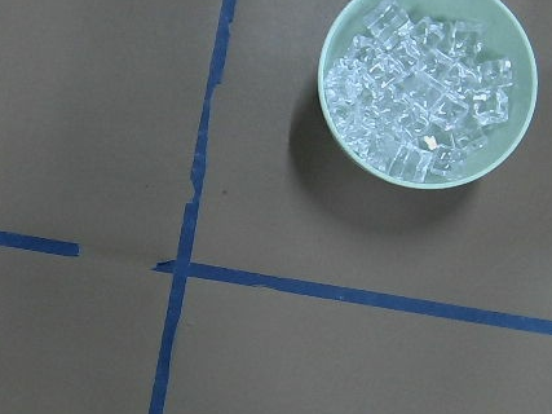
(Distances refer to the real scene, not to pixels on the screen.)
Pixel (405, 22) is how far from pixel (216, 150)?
150 millimeters
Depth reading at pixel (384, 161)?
390 millimeters
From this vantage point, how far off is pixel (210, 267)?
410 millimeters
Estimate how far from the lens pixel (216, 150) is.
420 millimeters
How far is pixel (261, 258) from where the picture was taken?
414 millimeters
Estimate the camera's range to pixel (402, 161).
390 millimeters
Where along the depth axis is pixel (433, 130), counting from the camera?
395 millimeters
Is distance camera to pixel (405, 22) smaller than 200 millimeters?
Nope
